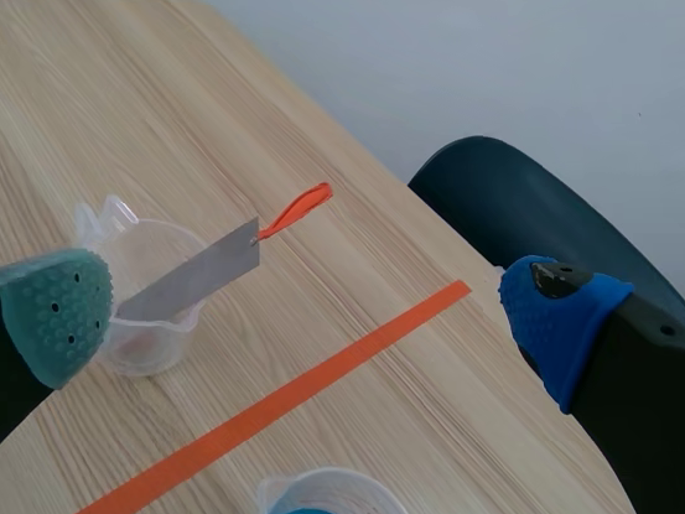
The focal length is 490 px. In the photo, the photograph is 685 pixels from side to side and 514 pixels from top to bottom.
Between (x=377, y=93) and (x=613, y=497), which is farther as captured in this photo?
(x=377, y=93)

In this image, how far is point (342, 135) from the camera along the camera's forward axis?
0.683 meters

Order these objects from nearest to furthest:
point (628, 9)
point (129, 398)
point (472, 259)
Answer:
point (129, 398) → point (472, 259) → point (628, 9)

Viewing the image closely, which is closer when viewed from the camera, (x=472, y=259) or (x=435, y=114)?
(x=472, y=259)

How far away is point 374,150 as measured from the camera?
4.021 feet

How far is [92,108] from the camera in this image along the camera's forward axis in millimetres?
546

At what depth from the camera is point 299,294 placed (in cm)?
46.6

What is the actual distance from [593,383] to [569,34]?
44.51 inches

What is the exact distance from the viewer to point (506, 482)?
40.2cm

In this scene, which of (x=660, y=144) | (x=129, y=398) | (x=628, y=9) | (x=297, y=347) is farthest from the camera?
(x=660, y=144)

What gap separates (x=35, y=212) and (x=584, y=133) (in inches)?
45.49

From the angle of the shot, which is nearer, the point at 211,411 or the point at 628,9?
the point at 211,411

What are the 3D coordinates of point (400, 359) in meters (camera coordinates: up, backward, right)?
(-0.096, -0.452, 0.054)

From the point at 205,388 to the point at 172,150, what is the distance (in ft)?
0.952

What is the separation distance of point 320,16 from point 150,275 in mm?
819

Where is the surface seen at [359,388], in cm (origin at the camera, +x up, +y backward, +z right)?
(-11.4, -41.8, 1.5)

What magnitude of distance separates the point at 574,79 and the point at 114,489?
1.152 meters

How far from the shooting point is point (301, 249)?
507 millimetres

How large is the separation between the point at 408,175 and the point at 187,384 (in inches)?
39.64

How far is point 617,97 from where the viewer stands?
1.092 metres

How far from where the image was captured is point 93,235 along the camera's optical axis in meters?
0.329

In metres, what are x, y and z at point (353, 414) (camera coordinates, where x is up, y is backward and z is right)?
(-0.130, -0.399, 0.009)

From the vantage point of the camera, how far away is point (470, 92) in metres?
1.104
